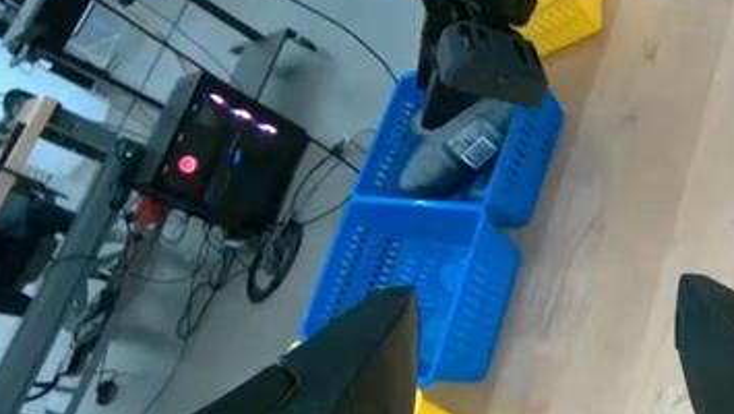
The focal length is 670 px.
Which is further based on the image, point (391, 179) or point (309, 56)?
point (309, 56)

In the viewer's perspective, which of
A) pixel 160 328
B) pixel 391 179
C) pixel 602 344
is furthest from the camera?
pixel 160 328

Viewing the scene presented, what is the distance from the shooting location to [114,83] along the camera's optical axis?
3337 mm

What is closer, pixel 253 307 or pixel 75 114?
pixel 253 307

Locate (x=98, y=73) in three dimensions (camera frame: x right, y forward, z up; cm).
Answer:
(-123.3, 335.3, 62.8)

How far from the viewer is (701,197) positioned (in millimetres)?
355

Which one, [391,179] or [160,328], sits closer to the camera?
[391,179]

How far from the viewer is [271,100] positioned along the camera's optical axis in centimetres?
322.4

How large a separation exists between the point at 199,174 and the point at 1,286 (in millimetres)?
1074

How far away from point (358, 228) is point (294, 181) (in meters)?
2.176

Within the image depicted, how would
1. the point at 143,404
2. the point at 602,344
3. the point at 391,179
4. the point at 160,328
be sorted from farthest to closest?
the point at 160,328 > the point at 143,404 > the point at 391,179 > the point at 602,344

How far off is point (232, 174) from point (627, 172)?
2.316 metres

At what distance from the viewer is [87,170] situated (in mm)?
3038

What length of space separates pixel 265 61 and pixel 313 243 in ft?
3.837

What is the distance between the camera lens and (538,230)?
444mm

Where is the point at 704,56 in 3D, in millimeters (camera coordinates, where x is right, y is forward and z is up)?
(212, 392, 95)

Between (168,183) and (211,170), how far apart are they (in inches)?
6.15

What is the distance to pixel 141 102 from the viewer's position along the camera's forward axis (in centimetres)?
319.1

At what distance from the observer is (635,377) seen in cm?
34.4

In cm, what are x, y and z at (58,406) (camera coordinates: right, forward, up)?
(-126.0, 306.4, -82.9)

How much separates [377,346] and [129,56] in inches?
154.40

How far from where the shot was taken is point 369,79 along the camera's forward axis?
2.564 metres

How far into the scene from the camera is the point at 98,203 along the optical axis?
8.829 feet
